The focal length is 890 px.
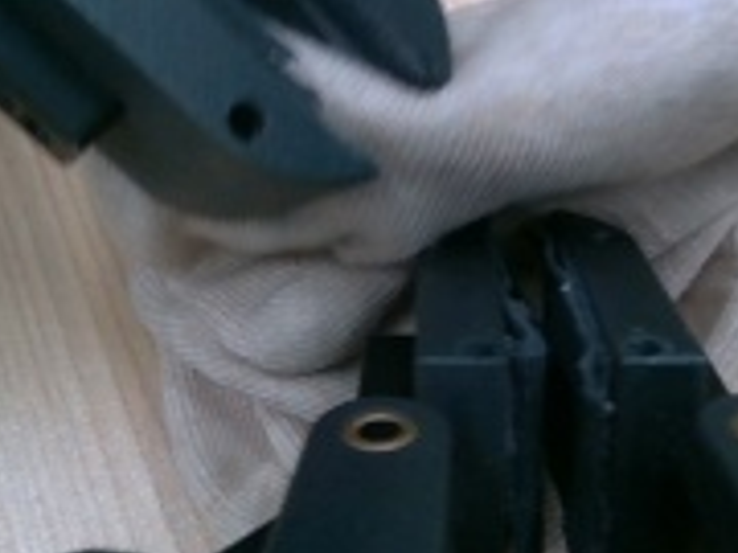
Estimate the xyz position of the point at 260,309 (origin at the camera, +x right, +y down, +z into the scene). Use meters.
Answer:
(-0.011, 0.003, 0.095)

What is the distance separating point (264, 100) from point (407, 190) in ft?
0.059

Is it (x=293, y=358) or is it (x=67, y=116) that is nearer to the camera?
(x=67, y=116)

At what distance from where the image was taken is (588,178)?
0.247ft

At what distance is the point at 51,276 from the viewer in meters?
0.126

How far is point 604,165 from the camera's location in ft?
0.243

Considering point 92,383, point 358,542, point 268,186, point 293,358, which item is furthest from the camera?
point 92,383

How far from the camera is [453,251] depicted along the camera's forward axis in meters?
0.082

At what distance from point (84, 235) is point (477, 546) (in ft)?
0.276

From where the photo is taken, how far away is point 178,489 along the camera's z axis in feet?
0.357

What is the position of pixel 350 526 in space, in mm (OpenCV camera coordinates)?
(-1, 14, 51)

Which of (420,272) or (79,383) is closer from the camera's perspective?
(420,272)

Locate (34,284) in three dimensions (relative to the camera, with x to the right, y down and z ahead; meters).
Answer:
(-0.045, 0.001, 0.125)

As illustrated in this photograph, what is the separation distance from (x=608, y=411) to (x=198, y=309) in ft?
0.159

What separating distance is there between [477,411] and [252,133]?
0.027 metres

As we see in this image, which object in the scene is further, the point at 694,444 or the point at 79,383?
the point at 79,383

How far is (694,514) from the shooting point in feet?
0.202

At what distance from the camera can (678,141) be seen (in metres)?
0.073

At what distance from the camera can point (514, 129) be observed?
7.3 centimetres

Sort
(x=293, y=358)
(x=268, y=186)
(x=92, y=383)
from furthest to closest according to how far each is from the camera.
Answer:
(x=92, y=383) → (x=293, y=358) → (x=268, y=186)

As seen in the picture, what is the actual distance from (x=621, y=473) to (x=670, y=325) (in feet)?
0.038

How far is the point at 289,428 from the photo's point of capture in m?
0.100

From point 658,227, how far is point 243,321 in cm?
4.4
